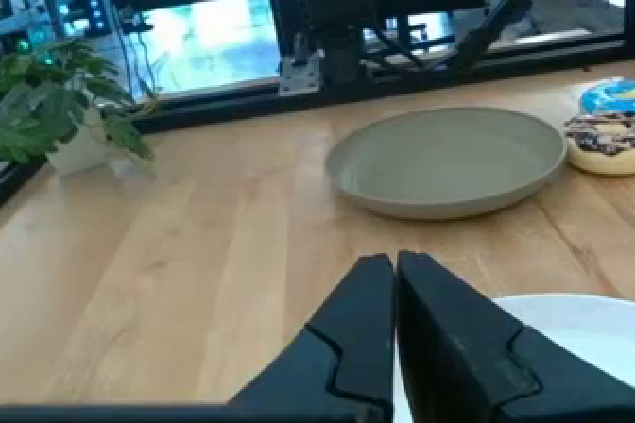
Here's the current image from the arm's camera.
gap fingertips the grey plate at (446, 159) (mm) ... 441
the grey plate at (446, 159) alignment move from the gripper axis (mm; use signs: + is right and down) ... (91, 128)
